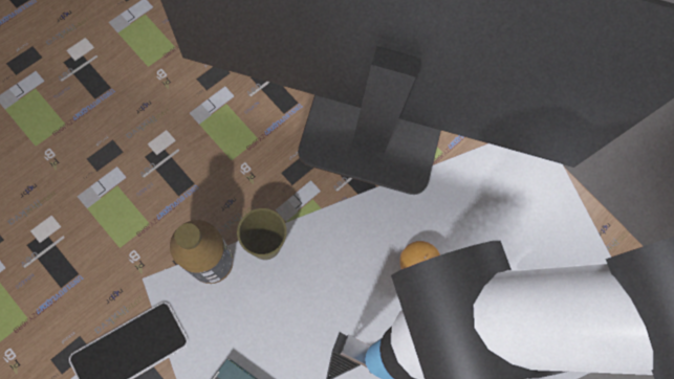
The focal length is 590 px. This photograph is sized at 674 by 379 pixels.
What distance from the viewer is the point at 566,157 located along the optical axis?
85.9 cm

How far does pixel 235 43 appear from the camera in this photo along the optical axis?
2.645ft

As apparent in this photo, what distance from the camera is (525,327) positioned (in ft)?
1.447

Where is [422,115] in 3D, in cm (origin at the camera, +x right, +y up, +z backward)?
(12.5, 10.8, -85.8)

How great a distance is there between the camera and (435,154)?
971 mm

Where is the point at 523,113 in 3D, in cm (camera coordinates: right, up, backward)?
(24.6, 10.0, -77.2)

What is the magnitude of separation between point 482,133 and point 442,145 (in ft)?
0.431

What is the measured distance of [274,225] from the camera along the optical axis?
2.913 feet

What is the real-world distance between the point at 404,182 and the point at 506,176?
0.579ft

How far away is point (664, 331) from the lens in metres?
0.369

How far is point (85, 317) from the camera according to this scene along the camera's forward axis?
2.868ft

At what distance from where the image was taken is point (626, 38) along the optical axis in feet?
1.890

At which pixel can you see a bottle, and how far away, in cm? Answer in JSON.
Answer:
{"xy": [201, 251], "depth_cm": 74.1}

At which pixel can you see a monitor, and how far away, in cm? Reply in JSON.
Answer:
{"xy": [438, 22], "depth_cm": 63.6}

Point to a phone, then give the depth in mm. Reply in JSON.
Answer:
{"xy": [128, 351], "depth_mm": 857}

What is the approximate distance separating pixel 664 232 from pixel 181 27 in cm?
176.8
